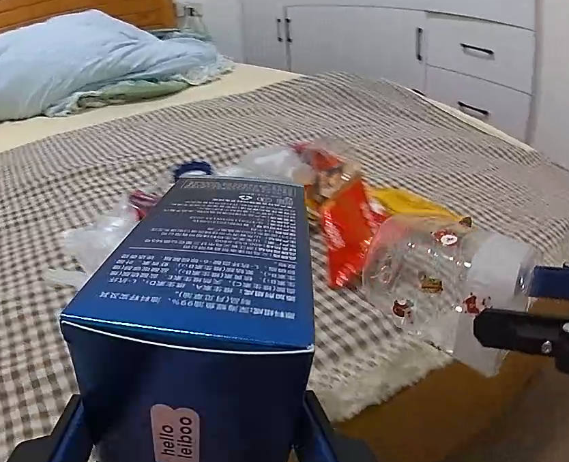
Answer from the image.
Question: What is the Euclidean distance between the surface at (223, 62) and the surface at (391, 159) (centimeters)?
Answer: 101.6

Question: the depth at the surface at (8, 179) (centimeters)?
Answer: 60.8

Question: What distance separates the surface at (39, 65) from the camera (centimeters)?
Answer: 104.6

